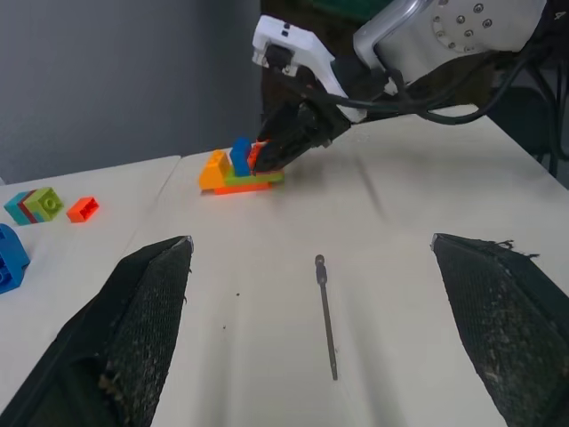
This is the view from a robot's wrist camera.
**Question:** Say the depth of point (370, 355). No need to be exact. Reply in plain English.
**Answer:** Around 20 cm.

**Question:** Does point (504, 294) appear closer to the camera than point (316, 205) in this picture?
**Answer:** yes

**Question:** Tell which is farther away: point (253, 281) or point (232, 153). Reply in plain English.
**Answer:** Point (232, 153) is further.

**Question:** Between point (476, 286) and point (214, 324), what's closest to the camera? Reply in plain English.
**Answer:** Point (476, 286).

**Question:** Distance, point (316, 205) to point (253, 281)? No need to be exact. Reply in plain English.
**Answer:** Just about 10 cm.

**Question:** Roughly how far is point (232, 153) from point (214, 324) in the actual scene? No need to be exact. Reply in plain English.
**Answer:** Looks like 18 cm.

